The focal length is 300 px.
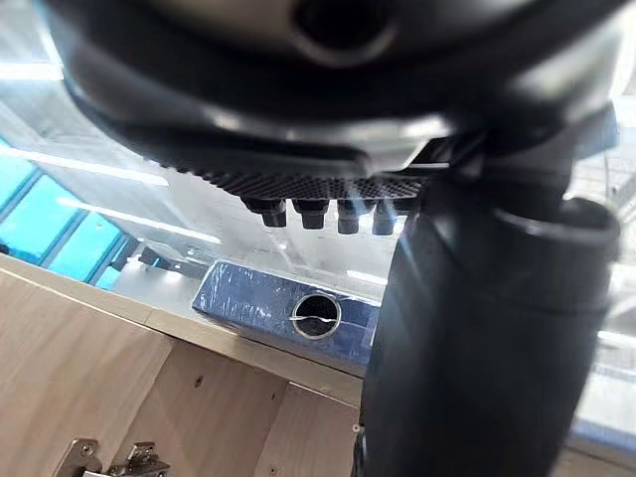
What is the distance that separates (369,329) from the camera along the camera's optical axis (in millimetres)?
161

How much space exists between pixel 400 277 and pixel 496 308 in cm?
1.8

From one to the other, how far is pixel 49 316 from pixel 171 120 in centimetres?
19.3

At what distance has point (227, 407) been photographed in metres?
0.32

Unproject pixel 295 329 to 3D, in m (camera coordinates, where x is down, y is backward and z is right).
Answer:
(0.043, -0.172, -0.020)

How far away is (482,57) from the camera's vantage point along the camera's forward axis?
1.47 inches

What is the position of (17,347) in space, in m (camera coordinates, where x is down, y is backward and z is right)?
(0.050, -0.158, -0.171)

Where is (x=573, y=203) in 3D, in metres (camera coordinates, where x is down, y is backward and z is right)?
(-0.008, -0.044, 0.037)

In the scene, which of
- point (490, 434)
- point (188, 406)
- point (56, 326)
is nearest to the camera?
point (490, 434)

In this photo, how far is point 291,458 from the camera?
1.458ft

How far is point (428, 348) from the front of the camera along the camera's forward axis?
0.172 ft

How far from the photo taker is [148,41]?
0.125ft

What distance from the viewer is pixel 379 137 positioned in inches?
1.92

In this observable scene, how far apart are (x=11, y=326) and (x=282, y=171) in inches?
7.71

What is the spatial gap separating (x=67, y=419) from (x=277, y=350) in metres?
0.13

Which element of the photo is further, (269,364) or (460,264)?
(269,364)

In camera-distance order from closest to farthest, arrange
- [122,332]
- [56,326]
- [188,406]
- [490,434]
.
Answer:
[490,434] → [56,326] → [122,332] → [188,406]

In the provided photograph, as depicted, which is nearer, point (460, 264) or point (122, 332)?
point (460, 264)

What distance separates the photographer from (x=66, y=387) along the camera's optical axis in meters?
0.18

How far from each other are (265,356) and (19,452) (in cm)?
14.5

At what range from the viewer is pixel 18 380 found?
0.16 metres

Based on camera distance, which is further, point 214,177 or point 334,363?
point 334,363
